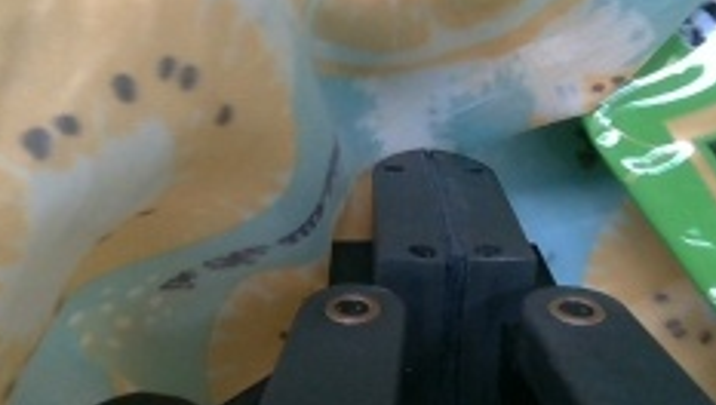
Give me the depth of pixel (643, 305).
99 mm

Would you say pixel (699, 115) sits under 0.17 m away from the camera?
yes

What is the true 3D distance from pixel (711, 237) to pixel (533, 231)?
30 mm

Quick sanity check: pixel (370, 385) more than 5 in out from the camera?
no

